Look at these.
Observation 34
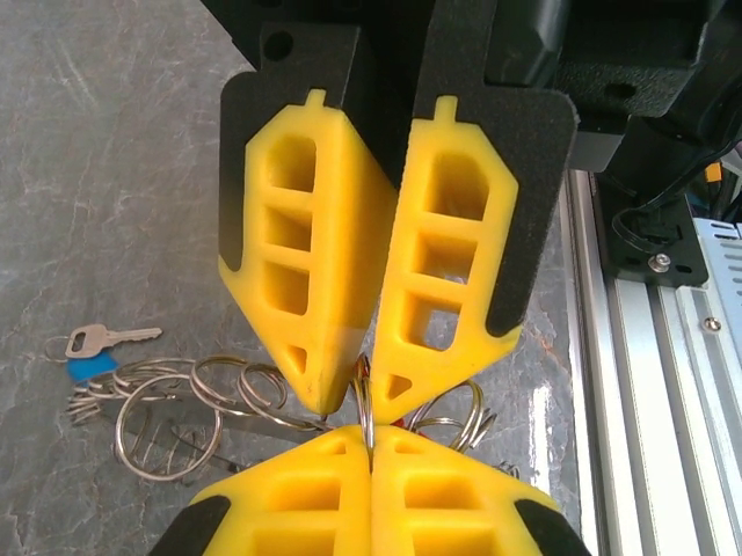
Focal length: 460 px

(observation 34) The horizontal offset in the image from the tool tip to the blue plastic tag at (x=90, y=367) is 16.4 centimeters left.
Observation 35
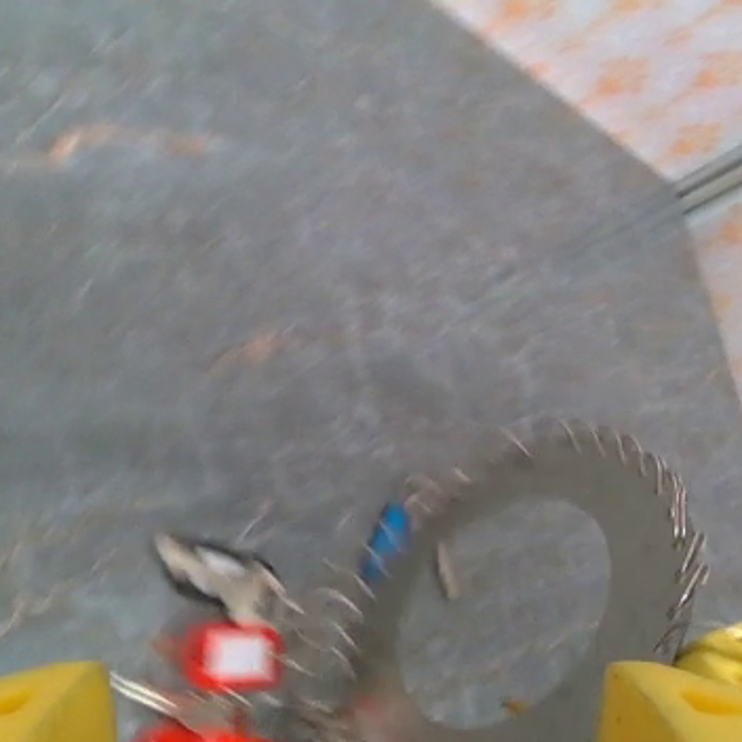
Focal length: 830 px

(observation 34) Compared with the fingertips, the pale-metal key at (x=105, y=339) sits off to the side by 16.3 centimeters left.
